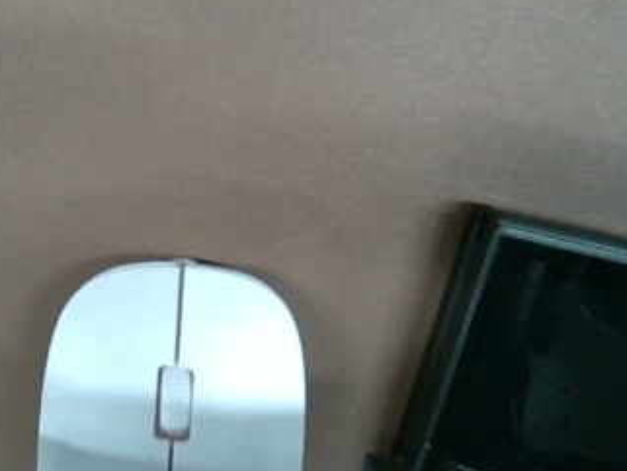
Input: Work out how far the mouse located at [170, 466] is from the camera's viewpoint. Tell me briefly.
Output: I'd say 15.2 centimetres.
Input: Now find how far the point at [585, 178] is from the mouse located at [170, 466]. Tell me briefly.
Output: Just about 10.9 centimetres.
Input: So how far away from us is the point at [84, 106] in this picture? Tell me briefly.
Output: Estimated at 15.6 centimetres.
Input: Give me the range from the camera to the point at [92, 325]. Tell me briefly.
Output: It's 14.9 centimetres away.
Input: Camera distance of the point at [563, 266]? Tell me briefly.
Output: 16.8 centimetres from the camera.
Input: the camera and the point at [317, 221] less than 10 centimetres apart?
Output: nope
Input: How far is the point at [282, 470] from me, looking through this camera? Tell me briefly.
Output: Roughly 15.6 centimetres from the viewpoint.
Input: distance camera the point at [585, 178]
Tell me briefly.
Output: Approximately 17.7 centimetres.
